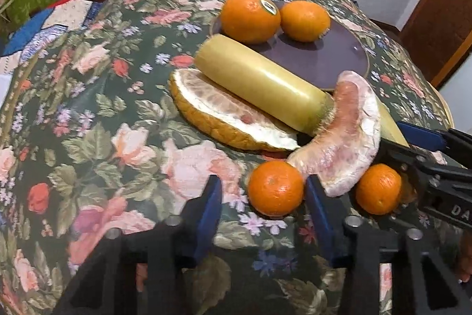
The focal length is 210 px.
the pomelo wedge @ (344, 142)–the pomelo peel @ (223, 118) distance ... 8.2 cm
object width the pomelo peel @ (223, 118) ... 3.5 cm
